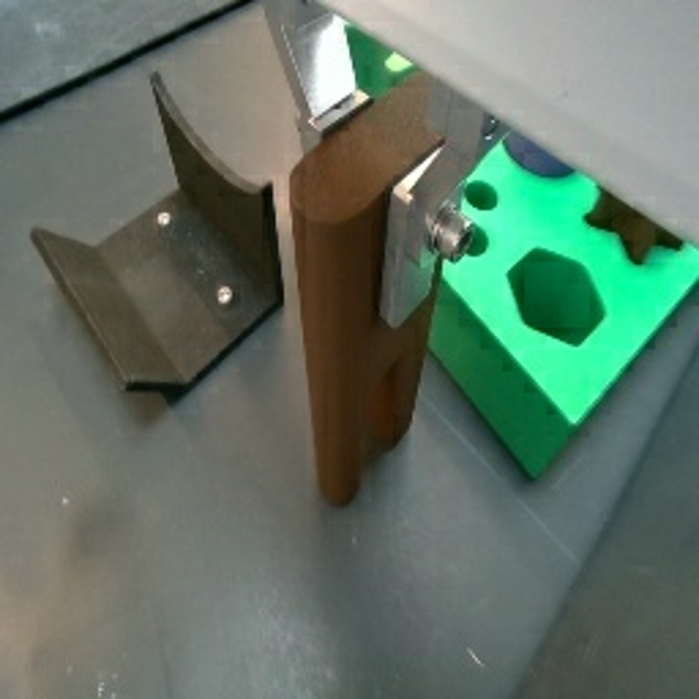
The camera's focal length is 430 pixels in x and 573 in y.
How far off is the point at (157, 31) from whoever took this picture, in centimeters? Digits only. 42.9
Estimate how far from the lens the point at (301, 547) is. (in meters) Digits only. 0.221
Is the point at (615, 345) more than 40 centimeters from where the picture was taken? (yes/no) no
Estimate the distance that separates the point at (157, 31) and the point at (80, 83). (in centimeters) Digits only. 8.5
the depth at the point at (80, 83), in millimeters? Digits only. 402
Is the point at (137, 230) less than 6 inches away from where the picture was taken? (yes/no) no
